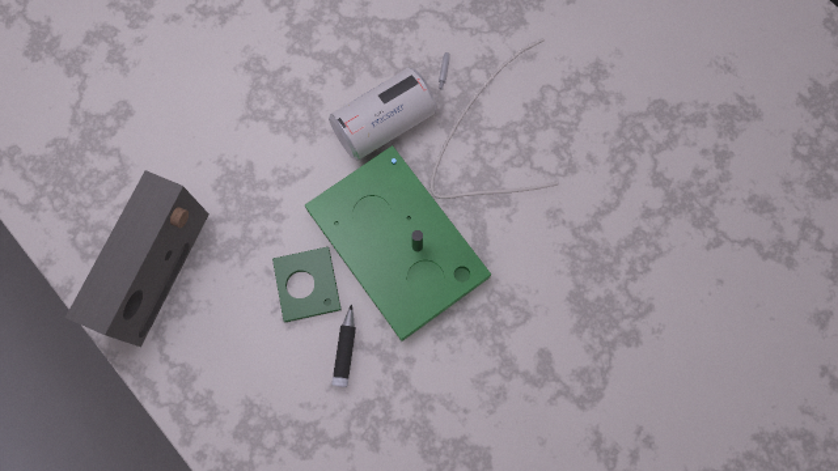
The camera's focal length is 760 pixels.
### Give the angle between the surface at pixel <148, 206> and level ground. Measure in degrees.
0

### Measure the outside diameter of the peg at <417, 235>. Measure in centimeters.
1.3

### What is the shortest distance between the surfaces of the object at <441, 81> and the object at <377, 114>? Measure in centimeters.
2.4

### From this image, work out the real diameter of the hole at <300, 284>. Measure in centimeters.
3.5

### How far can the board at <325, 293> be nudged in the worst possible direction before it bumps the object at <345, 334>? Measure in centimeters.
0.8

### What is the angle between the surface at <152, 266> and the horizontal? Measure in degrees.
90

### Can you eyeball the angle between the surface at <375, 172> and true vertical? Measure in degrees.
90

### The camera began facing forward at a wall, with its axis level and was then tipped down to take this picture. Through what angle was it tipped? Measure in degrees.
75

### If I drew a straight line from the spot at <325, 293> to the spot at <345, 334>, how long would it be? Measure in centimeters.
5.7

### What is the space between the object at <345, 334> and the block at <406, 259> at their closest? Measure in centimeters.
2.2

